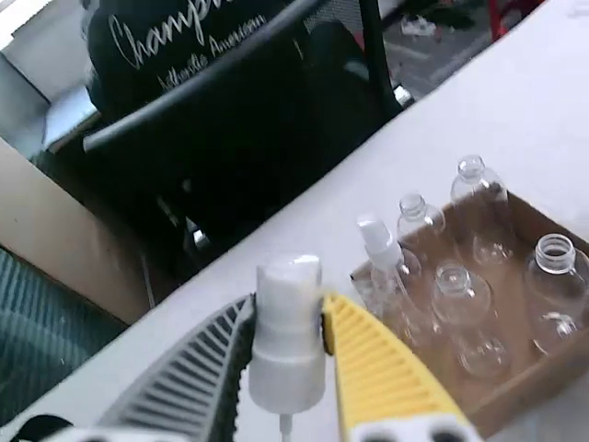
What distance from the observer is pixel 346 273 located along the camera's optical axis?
0.435m

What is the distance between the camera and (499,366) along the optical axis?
0.309 metres

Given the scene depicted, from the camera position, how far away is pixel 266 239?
1.730 feet

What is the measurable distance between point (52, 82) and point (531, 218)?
2019 mm

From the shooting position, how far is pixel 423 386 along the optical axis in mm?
88

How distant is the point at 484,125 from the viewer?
454 mm

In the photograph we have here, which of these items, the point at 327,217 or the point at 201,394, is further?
the point at 327,217

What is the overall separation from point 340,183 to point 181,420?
17.70 inches

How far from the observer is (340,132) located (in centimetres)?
69.1

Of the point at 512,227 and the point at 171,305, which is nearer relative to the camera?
the point at 512,227

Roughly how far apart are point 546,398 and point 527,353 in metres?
0.034

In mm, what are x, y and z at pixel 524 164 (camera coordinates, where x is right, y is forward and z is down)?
(220, 404, -56)

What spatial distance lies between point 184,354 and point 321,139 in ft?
2.029

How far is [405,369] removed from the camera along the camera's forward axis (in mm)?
94

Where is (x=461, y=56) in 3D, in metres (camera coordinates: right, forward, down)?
(0.651, 1.651, -0.654)

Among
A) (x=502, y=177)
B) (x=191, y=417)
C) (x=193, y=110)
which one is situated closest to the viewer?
(x=191, y=417)

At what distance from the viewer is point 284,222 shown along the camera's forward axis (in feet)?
1.732
